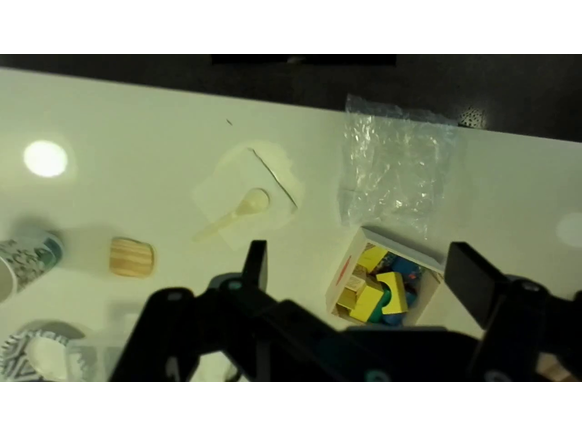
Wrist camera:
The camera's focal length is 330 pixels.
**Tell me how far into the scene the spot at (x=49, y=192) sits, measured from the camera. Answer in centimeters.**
52.9

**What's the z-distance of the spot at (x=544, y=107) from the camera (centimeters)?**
120.9

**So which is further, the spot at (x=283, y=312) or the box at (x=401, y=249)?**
box at (x=401, y=249)

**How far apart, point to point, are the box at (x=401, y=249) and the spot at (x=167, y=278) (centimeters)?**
38.1

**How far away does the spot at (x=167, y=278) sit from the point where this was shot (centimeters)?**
56.0

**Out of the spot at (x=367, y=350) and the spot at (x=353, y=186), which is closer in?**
spot at (x=367, y=350)

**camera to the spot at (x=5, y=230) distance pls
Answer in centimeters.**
55.0

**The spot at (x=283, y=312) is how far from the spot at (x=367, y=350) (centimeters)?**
2.6

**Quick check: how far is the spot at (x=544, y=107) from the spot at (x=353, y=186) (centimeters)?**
113.7

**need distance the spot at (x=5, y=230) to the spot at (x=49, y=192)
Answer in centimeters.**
10.9

